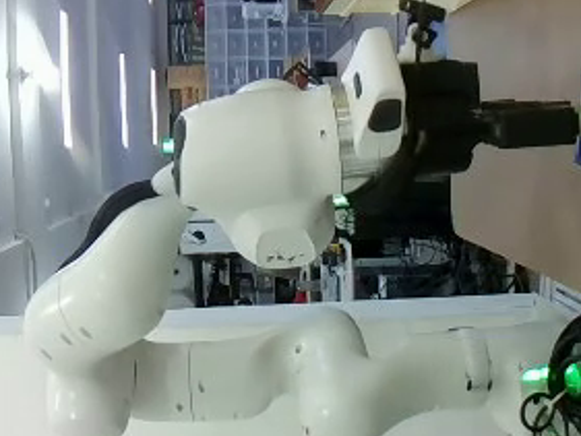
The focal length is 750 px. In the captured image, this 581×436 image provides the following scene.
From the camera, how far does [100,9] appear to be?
17.175ft

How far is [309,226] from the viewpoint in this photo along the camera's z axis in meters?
0.53

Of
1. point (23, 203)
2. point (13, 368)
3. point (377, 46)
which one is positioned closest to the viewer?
point (377, 46)

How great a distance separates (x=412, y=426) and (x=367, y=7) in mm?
1317

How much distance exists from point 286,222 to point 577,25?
0.44 metres

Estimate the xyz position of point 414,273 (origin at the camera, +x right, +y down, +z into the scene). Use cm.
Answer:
(66.8, 29.3, 399.9)

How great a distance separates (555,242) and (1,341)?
1.53 m

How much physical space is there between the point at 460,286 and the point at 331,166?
11.347 ft

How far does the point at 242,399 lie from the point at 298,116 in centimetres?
52.1

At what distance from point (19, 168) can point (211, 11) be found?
8.960 feet

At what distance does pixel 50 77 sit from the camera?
4346 mm

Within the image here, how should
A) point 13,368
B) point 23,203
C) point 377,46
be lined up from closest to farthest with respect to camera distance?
point 377,46 < point 13,368 < point 23,203

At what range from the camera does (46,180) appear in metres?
4.22

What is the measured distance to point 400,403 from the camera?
37.67 inches

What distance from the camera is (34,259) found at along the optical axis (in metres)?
3.95

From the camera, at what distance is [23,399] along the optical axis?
1900 mm

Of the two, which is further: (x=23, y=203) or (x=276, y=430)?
(x=23, y=203)

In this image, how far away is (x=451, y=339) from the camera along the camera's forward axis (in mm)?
1005

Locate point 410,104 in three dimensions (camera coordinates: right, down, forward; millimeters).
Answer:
(81, -78, 504)

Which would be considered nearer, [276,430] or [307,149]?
[307,149]

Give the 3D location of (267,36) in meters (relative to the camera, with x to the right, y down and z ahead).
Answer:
(-0.179, -1.503, 6.079)

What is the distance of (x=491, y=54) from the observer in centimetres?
101.4

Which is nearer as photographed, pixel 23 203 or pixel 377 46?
pixel 377 46
